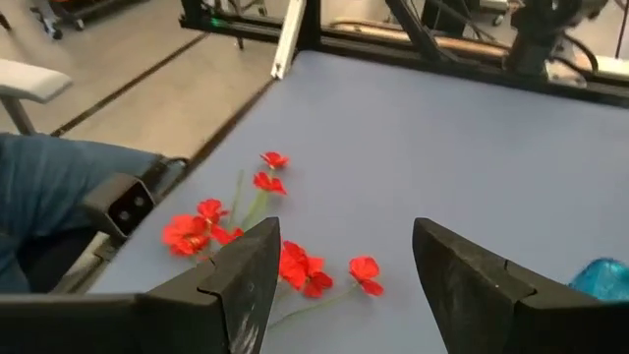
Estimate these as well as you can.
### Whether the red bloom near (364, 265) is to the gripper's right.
Yes.

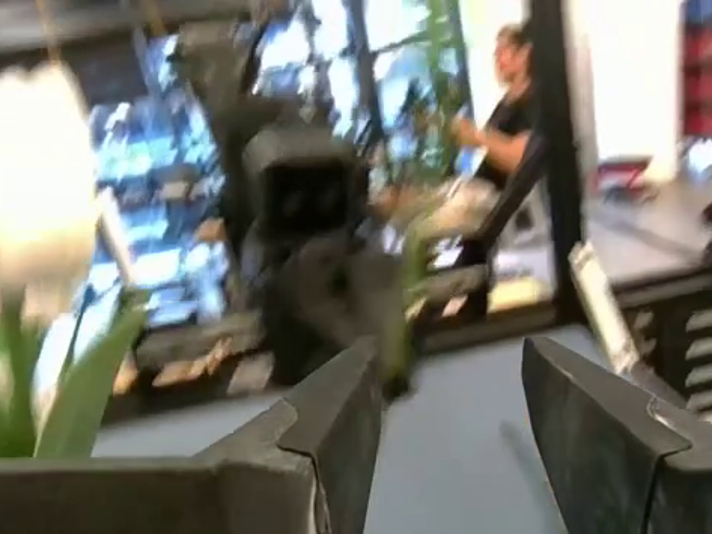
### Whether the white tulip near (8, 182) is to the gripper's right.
No.

